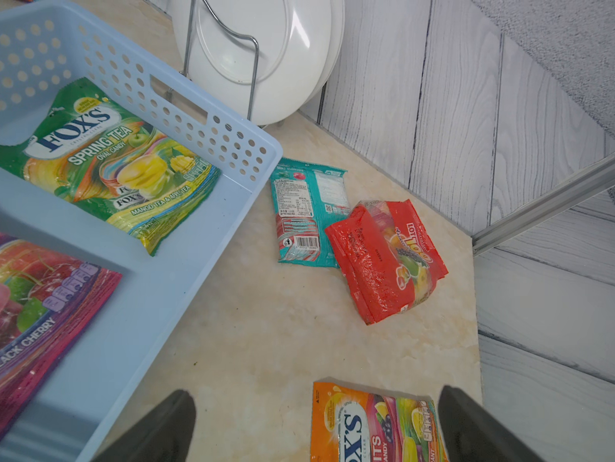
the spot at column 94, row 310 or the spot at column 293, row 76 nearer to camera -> The spot at column 94, row 310
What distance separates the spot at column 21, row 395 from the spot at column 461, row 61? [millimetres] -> Roughly 566 mm
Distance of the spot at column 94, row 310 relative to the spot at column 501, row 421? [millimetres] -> Roughly 537 mm
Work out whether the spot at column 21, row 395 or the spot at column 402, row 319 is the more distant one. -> The spot at column 402, row 319
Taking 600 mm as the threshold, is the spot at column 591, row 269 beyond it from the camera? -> Nope
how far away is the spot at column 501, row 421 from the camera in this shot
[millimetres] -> Roughly 366 mm
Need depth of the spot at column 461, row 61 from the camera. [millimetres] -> Roughly 373 mm
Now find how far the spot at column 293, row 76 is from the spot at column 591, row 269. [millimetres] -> Roughly 501 mm
